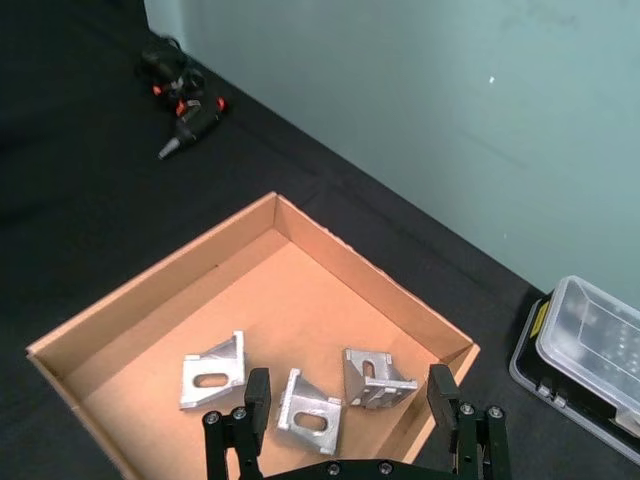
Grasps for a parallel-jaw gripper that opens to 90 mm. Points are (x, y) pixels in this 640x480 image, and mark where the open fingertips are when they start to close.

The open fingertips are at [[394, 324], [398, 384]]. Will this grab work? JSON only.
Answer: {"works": false, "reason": "slips"}

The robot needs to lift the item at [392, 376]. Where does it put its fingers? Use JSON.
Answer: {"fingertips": [[335, 384], [366, 372]]}

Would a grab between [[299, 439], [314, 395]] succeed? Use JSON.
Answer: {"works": false, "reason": "slips"}

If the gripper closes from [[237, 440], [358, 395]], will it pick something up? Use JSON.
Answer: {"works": false, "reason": "blocked"}

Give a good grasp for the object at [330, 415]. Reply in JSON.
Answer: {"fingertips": [[262, 479], [333, 365]]}

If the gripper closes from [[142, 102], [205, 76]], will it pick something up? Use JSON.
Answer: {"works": true}

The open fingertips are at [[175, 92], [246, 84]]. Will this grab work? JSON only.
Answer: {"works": false, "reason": "finger_hits_object"}

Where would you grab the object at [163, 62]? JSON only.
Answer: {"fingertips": [[147, 100], [225, 91]]}

